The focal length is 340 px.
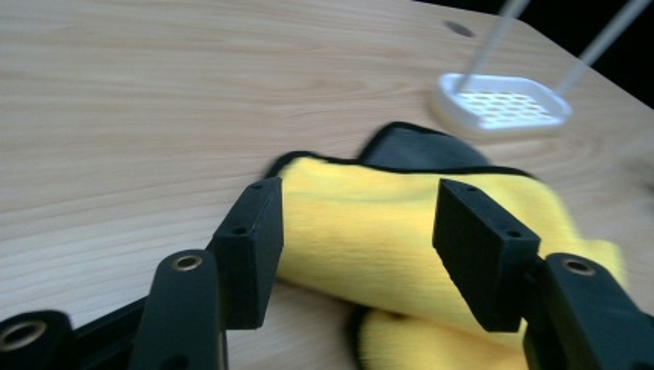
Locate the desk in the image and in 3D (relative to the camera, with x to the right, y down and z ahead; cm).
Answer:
[156, 100], at (-10.8, -5.3, 21.1)

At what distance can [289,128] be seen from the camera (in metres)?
0.232

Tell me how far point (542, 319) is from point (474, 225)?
23 mm

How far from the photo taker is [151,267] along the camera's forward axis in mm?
144

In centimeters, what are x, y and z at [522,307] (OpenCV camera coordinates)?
(4.2, 2.6, 7.1)

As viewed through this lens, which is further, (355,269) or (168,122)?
(168,122)

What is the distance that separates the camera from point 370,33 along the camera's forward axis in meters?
0.393

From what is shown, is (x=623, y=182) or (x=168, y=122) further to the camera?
(x=623, y=182)

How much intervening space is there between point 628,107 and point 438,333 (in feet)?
1.874

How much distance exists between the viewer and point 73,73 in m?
0.206

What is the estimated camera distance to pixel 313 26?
1.172ft

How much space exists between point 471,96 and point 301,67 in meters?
0.167

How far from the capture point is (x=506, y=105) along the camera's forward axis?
33.6cm

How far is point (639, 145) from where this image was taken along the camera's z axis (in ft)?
1.318

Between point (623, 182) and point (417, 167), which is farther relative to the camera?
point (623, 182)

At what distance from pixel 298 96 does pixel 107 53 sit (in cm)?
13.5

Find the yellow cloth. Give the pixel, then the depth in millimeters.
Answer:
[401,232], 138 millimeters

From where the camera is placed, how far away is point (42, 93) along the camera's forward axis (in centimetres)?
18.9

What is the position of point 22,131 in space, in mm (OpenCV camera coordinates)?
(-154, -27, 169)
